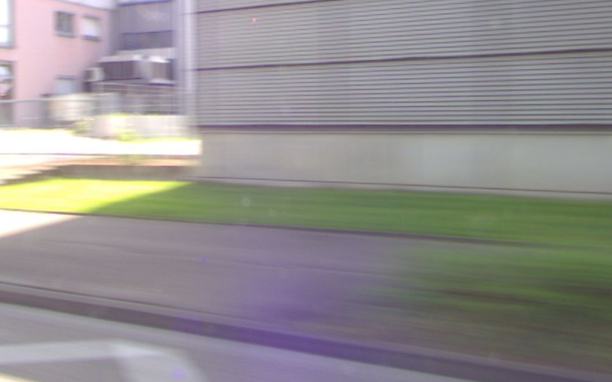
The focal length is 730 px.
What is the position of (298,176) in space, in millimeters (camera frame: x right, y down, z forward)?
(-167, -275, 13761)

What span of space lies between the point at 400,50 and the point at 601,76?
10.3 ft

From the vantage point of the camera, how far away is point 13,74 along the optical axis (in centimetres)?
3388

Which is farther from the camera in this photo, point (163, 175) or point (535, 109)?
point (163, 175)

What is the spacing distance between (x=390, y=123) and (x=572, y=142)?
2882 millimetres

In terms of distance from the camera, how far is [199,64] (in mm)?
14384

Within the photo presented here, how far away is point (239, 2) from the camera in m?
14.0

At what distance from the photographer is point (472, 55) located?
1221 cm

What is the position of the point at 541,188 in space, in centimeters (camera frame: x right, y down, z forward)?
(364, -6, 1200)

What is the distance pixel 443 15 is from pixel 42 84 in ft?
92.3

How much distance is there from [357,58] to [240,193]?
10.2 feet

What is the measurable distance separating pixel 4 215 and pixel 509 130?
810 cm

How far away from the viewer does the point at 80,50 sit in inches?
1510

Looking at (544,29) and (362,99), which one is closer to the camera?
(544,29)

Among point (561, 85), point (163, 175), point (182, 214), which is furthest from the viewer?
point (163, 175)

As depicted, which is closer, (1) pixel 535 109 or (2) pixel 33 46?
(1) pixel 535 109

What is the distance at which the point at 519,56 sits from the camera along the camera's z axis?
11911 millimetres

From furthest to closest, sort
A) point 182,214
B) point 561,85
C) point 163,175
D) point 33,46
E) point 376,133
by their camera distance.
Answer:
point 33,46
point 163,175
point 376,133
point 561,85
point 182,214

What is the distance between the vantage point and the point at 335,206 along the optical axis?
438 inches

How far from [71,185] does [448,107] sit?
7.53 meters

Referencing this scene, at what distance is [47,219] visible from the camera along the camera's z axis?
10465 millimetres

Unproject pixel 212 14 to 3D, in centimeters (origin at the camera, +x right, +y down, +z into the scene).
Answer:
(-186, -337, 1416)

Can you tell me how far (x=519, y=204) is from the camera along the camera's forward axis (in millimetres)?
10974
